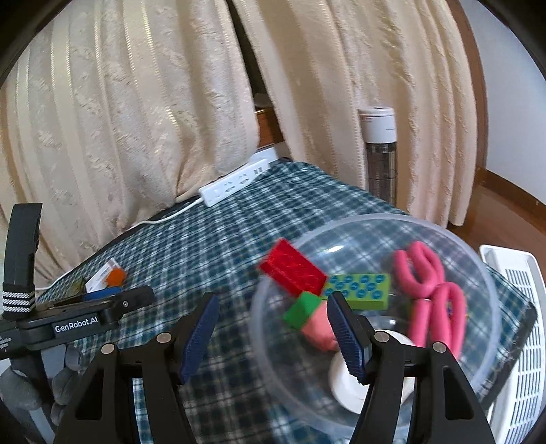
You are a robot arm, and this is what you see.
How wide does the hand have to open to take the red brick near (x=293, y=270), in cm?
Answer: 3.6 centimetres
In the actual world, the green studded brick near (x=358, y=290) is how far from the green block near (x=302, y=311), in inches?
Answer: 2.1 inches
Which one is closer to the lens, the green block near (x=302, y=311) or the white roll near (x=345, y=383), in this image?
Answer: The white roll
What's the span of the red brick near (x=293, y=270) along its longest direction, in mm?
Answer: 63 millimetres
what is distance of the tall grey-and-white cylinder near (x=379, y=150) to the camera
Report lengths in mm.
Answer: 508 millimetres
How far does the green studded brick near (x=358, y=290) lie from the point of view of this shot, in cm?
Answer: 16.8 centimetres
